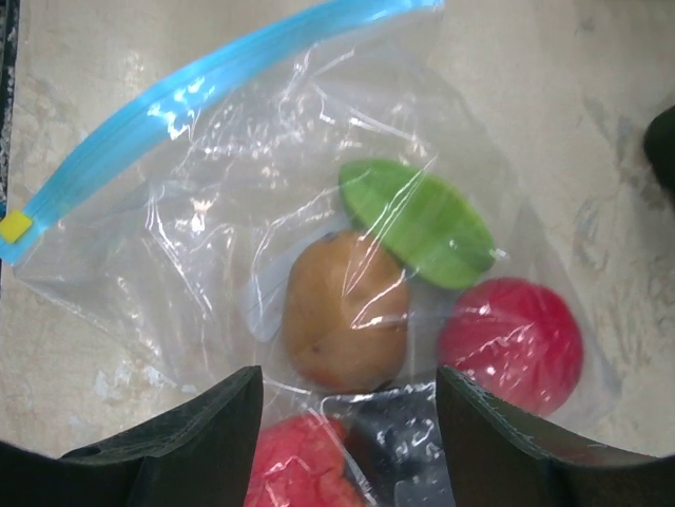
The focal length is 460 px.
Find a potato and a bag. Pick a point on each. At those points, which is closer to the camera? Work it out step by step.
Potato: pixel (346, 308), depth ≈ 22.2 cm
Bag: pixel (284, 224), depth ≈ 27.6 cm
Compare the depths: 22.2 < 27.6
Answer: potato
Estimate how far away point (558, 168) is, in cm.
30.7
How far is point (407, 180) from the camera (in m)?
0.26
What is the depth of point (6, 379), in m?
0.25
